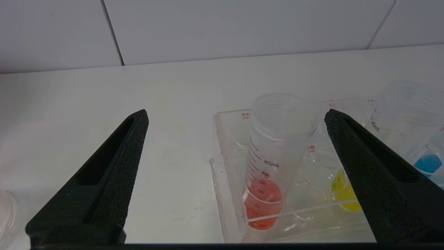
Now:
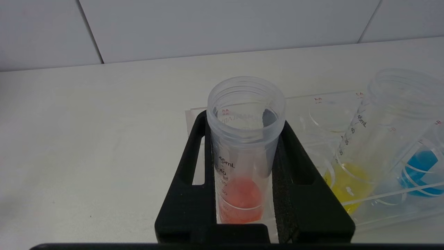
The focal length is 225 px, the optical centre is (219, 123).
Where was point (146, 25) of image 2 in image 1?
[165, 30]
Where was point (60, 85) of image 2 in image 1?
[84, 85]
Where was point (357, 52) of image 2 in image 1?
[365, 58]
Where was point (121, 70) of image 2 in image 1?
[140, 72]
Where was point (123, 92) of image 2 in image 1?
[142, 93]
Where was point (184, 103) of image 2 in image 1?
[200, 104]
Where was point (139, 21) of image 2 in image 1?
[159, 26]
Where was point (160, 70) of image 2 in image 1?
[177, 73]
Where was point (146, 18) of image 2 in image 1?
[166, 24]
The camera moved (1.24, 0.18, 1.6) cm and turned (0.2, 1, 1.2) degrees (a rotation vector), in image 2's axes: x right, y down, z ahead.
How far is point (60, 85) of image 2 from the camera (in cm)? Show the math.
Same point in image 1: (84, 85)
Lens distortion: small
Corrected for the turn = (84, 85) rotated by (-0.2, -1, -1.2) degrees = (78, 88)
Shift in x = 78 − 60 = 18 px
Pixels from centre = 78 − 219 = -141 px
Depth = (focal length × move right − pixels from centre × move ahead) ÷ shift = (225 × 1.24 − (-141) × 1.6) ÷ 18 = (279 − (-225.6)) ÷ 18 = 504.6 ÷ 18 = 28.0 cm
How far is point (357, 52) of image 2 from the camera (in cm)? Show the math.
Same point in image 1: (365, 58)
Lens distortion: small
Corrected for the turn = (365, 58) rotated by (-0.2, -1, -1.2) degrees = (358, 57)
Shift in y = 57 − 52 = 5 px, too small to triangulate
Estimated depth ≈ 34.0 cm
